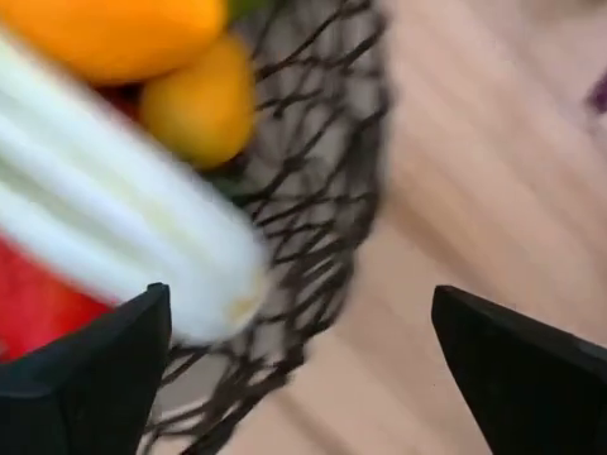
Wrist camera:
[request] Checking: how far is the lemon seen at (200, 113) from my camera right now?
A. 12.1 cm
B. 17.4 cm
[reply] B
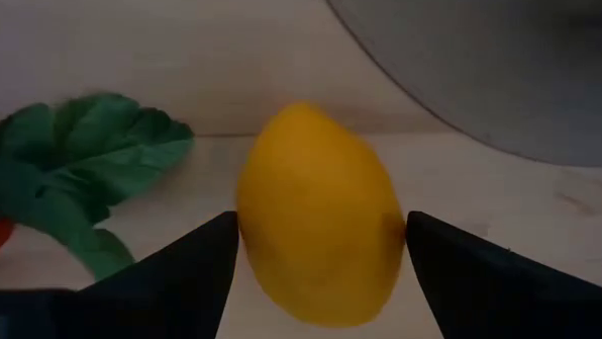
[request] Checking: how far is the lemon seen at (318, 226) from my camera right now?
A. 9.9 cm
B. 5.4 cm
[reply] A
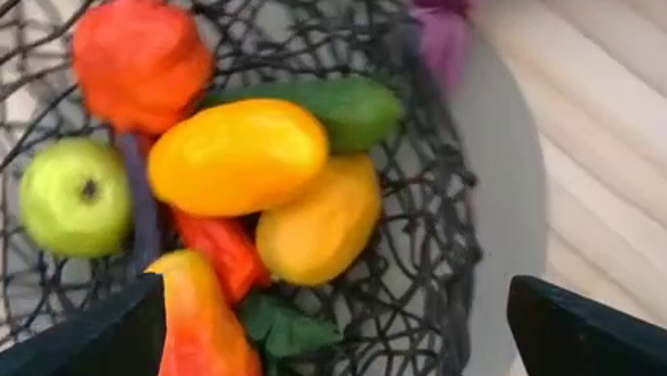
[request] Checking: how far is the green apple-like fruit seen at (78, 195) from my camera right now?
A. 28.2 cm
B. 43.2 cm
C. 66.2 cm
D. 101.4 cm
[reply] A
